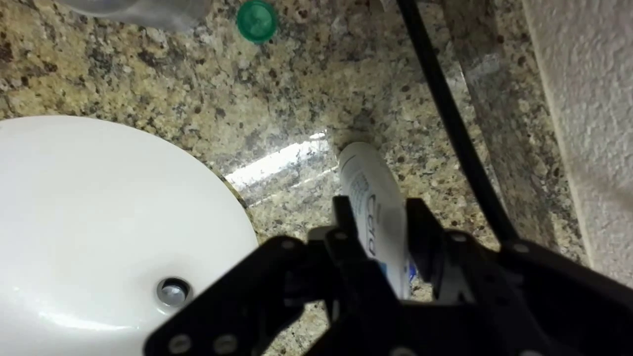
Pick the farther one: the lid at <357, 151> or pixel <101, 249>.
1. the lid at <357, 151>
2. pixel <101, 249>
2.
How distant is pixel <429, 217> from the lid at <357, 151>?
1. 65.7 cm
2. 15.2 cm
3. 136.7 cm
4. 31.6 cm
2.
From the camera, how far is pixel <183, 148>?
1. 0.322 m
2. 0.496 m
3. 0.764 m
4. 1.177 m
1.
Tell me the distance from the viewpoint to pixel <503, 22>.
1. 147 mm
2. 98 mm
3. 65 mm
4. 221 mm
4.
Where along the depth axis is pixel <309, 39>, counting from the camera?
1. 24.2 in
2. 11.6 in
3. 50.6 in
2.
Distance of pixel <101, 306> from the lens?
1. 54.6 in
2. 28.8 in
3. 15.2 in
3.
